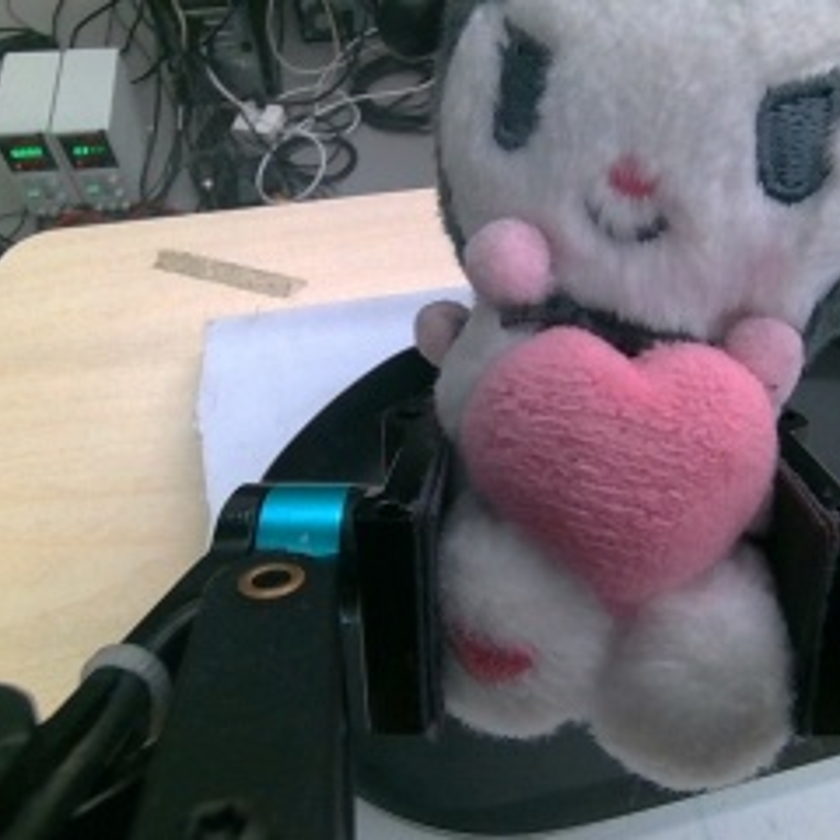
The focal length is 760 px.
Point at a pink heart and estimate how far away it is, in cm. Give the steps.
Position in the image: (621, 446)
Edge pixels: (514, 351), (738, 537)
Size in pixels = √((738 − 514)² + (537 − 351)²) = 291 px
Actual size ≈ 3.2 cm
Depth = focal length × actual size / size in pixels = 760 × 3.2 / 291 = 8.4 cm
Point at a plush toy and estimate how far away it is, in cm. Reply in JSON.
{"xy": [691, 148], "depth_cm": 7.9}
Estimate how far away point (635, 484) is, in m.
0.077
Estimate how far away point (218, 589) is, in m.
0.072
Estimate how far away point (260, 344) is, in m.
0.300
